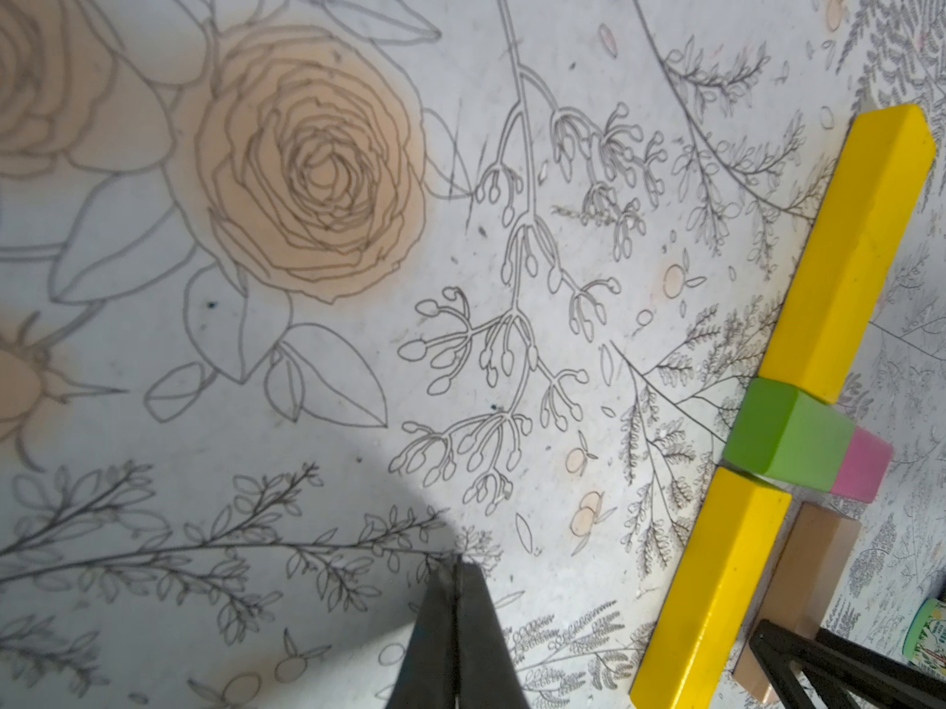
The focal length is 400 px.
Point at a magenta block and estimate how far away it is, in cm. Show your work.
Position in the image: (864, 471)
Endpoints: (851, 499), (876, 436)
Span in pixels = √((876 − 851)² + (499 − 436)²) = 68 px
Actual span ≈ 2.8 cm
Depth = focal length × actual span / span in pixels = 400 × 2.8 / 68 = 16.5 cm
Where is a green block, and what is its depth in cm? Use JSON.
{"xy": [784, 440], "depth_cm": 13.2}
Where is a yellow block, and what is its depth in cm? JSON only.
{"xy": [852, 247], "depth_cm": 13.0}
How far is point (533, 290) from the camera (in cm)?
9.0
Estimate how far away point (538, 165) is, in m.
0.08
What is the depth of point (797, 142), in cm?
12.4
